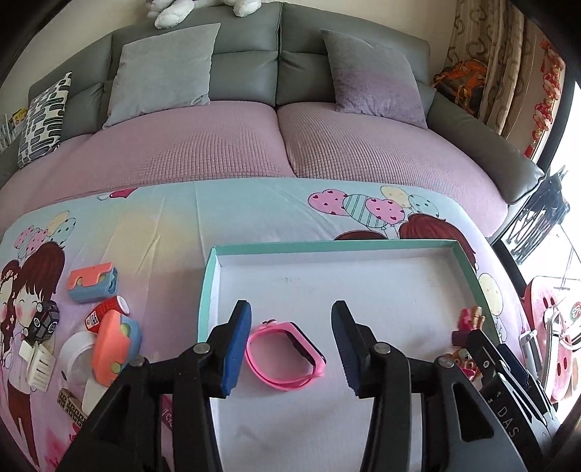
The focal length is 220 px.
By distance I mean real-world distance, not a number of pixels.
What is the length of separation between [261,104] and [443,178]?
2.111 ft

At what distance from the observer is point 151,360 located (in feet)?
0.501

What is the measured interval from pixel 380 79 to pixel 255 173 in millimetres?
631

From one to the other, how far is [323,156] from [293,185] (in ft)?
0.487

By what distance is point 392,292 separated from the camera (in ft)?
0.697

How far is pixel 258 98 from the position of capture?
0.693 meters

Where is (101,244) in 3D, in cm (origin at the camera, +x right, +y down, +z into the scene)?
(-24.3, -0.7, 21.4)

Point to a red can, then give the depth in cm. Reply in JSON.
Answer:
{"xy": [102, 310], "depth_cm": 15.4}

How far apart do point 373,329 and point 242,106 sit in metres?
0.709

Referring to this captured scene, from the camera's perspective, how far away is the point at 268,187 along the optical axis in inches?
12.16

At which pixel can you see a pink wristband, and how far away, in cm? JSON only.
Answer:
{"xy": [281, 353], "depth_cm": 16.9}

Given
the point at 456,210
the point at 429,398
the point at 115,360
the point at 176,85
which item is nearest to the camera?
the point at 429,398

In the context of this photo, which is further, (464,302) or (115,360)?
(464,302)

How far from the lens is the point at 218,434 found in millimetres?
122

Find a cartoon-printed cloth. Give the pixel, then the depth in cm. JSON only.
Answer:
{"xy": [159, 224], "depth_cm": 24.4}

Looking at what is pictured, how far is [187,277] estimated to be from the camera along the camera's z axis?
0.206 metres

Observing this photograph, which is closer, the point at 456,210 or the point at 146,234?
the point at 146,234

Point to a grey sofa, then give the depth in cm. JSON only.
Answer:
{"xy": [246, 69], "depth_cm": 61.4}

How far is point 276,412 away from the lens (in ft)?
0.457

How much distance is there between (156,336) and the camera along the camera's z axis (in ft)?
0.547

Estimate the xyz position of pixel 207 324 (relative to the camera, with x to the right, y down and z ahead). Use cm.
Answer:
(-6.5, 5.9, 16.1)
